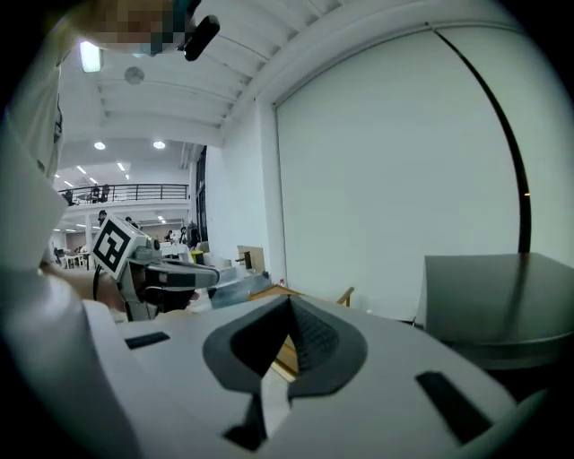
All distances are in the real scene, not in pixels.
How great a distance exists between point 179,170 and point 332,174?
9033 mm

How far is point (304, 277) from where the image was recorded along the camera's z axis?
1191 millimetres

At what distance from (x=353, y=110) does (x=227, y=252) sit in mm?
2281

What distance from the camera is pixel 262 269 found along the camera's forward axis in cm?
128.2

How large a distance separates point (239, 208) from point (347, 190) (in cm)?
122.8

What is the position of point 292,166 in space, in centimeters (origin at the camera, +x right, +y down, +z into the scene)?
(3.4, -59.5, 119.4)

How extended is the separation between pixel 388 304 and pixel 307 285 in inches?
26.69

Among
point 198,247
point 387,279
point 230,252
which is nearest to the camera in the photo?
point 387,279

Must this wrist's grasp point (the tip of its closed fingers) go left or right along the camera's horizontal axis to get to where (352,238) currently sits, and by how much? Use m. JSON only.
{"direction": "right", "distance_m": 0.435}

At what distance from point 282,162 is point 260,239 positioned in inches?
31.67

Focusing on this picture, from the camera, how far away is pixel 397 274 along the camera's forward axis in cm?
67.9

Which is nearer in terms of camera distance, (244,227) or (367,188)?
(367,188)

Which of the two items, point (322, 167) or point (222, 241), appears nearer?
point (322, 167)

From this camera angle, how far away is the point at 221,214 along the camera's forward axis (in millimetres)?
2123

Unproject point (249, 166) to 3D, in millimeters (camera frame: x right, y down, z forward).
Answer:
(-431, -700, 1375)

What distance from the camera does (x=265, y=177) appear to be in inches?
48.33

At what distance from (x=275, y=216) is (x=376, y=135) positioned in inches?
40.37

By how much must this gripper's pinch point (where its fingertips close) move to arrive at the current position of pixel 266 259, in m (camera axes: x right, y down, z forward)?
(-0.201, 0.220, 1.130)

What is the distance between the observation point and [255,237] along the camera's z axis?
1363 mm

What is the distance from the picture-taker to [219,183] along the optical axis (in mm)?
2156

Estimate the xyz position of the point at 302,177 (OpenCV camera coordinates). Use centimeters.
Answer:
(11.7, -45.2, 112.6)

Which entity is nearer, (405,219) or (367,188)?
(405,219)

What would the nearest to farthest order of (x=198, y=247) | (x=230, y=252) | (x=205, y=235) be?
(x=230, y=252) → (x=198, y=247) → (x=205, y=235)

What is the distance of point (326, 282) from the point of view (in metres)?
1.04

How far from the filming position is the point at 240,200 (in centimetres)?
156.0

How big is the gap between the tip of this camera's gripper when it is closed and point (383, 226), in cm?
85.5

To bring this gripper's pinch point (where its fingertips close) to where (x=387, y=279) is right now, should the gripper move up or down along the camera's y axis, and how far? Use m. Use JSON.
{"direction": "down", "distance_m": 0.257}
